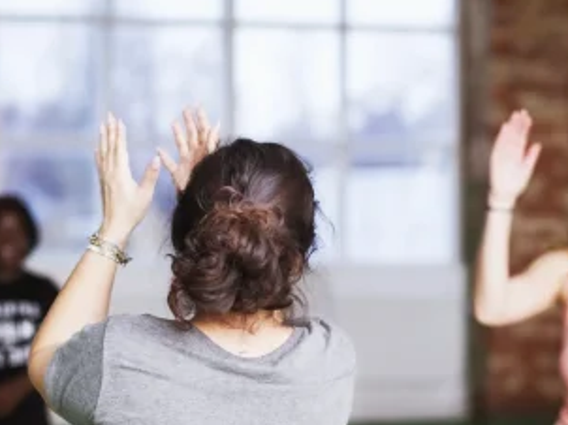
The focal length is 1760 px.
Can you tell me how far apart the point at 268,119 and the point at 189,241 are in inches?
373

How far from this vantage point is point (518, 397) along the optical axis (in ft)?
38.0

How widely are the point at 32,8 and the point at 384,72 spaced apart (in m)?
2.35

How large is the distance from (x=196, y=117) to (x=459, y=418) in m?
9.54

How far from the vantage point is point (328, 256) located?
1158 centimetres

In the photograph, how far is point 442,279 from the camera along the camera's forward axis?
1161 cm

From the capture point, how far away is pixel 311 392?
2069 millimetres

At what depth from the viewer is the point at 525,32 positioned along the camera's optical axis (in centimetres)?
1173

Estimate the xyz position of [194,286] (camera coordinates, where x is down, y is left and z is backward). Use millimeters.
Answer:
(83, 99, -1956)

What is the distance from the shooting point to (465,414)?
1160 cm

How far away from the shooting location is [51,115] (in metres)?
11.0

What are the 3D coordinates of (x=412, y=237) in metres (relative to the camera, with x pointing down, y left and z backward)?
(0.17, -0.85, -11.66)

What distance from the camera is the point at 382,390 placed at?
37.5 feet

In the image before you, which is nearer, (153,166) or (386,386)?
(153,166)

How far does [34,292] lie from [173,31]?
653 cm

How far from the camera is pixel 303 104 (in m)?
11.4

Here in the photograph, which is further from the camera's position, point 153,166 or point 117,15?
point 117,15

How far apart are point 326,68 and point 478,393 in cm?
235

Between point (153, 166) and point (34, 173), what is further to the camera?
point (34, 173)

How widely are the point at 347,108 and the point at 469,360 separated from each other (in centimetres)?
184

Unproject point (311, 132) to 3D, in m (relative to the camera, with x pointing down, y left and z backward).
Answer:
(-0.52, -0.18, -11.47)
